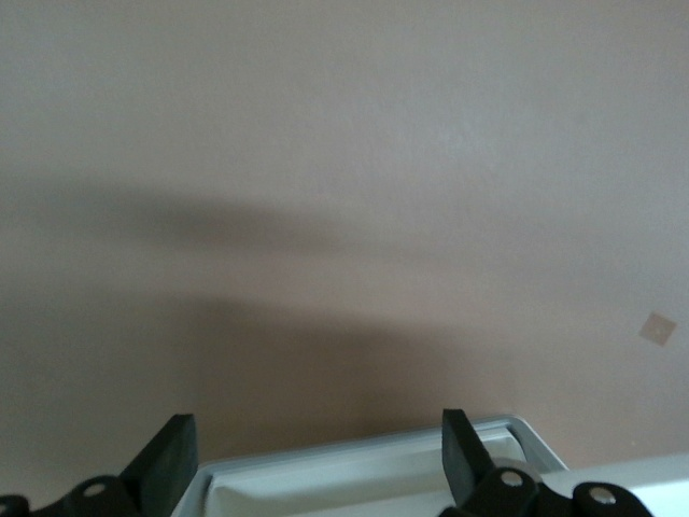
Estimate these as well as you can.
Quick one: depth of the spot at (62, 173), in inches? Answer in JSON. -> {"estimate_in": 11.3}
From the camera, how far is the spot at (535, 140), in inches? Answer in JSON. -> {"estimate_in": 12.5}
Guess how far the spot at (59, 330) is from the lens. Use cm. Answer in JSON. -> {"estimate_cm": 31.1}
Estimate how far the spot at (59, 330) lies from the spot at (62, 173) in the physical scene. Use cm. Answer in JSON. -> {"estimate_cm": 11.6}
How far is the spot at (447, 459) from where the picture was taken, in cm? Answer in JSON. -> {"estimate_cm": 14.2}
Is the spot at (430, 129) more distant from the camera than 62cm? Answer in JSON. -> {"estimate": false}
